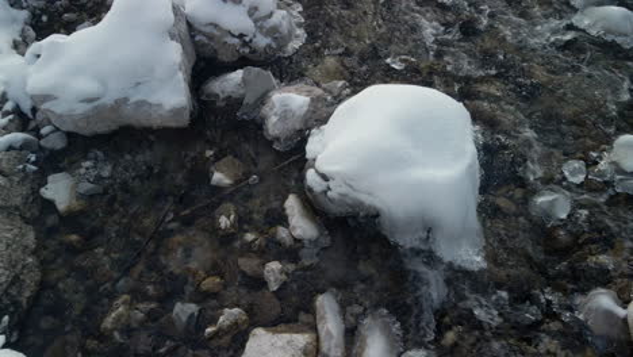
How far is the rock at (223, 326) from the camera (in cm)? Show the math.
Endpoints: (243, 310), (211, 344)
Physical size: about 22.4 cm
Apparent size = sqrt((243 - 211)^2 + (344 - 310)^2) = 47 px
Focal length: about 590 px
Depth = focal length * physical size / apparent size = 590 * 22.4 / 47 = 281.2 cm
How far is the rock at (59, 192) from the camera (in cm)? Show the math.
Endpoints: (53, 173), (65, 213)
Physical size: about 23.2 cm
Apparent size = sqrt((65 - 53)^2 + (213 - 173)^2) = 42 px
Depth = focal length * physical size / apparent size = 590 * 23.2 / 42 = 325.9 cm
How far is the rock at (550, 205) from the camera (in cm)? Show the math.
Endpoints: (528, 205), (572, 205)
Physical size: about 23.7 cm
Apparent size = 572 - 528 = 44 px
Depth = focal length * physical size / apparent size = 590 * 23.7 / 44 = 317.8 cm
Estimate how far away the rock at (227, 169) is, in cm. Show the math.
Endpoints: (210, 171), (244, 171)
Physical size: about 19.7 cm
Apparent size = 244 - 210 = 34 px
Depth = focal length * physical size / apparent size = 590 * 19.7 / 34 = 341.9 cm
